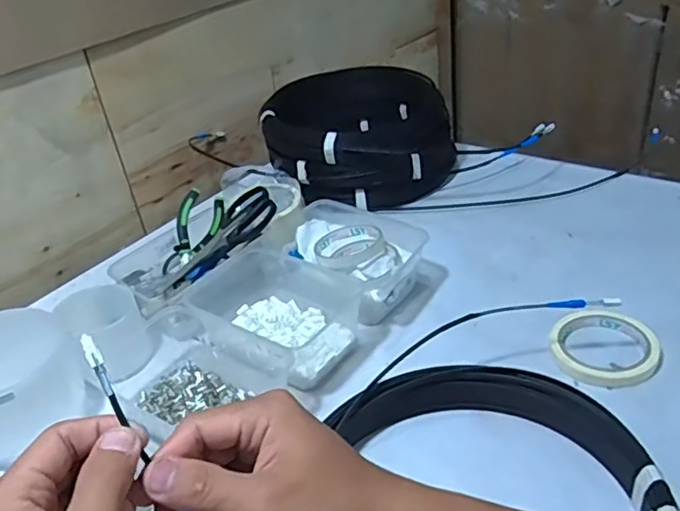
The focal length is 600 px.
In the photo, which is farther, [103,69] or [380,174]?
[103,69]

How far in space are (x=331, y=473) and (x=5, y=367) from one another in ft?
1.378

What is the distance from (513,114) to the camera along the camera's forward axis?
1.529 m

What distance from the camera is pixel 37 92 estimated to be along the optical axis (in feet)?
2.730

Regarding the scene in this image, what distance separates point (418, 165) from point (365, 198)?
3.40 inches

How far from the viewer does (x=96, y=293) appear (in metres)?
0.654

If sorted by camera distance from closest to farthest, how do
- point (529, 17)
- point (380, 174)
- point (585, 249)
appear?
1. point (585, 249)
2. point (380, 174)
3. point (529, 17)

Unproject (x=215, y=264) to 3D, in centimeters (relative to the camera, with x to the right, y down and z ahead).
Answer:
(-15.1, 1.0, 72.9)

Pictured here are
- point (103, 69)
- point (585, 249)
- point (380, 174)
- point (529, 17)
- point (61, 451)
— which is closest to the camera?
point (61, 451)

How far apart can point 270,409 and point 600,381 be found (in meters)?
0.369

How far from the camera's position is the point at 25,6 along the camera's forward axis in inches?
30.40

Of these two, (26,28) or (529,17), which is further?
(529,17)

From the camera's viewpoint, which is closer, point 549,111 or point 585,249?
point 585,249

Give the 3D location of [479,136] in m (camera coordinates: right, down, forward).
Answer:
(0.376, -0.321, 1.626)

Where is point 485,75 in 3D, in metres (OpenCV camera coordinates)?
(0.373, -0.459, 1.536)

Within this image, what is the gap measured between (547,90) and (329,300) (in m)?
1.006

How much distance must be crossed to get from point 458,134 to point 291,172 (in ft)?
3.063

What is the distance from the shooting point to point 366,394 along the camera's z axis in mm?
528

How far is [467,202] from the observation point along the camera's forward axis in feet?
2.820

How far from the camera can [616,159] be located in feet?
4.676

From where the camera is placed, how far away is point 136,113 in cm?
96.8

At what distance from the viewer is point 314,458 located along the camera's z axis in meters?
0.300

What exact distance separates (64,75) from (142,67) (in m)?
0.132
